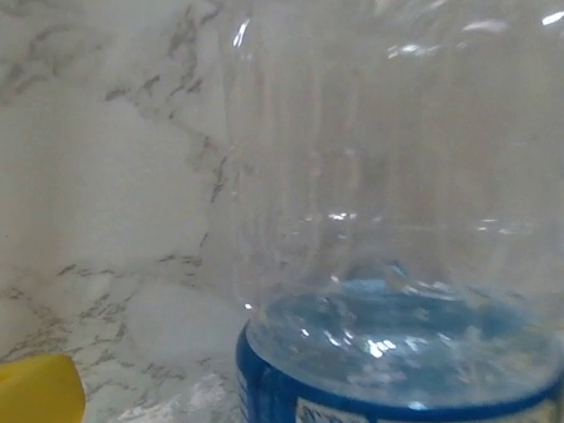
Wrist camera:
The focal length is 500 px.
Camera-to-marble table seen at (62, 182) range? Approx. 11.3 centimeters.
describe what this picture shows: A close-up of a clear plastic bottle with a blue label against a white marble-patterned surface with grey veins, with part of a yellow object in the bottom left corner.
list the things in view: clear bottle, marble-patterned surface, yellow object
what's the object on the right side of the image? It's a clear plastic bottle with a blue label.
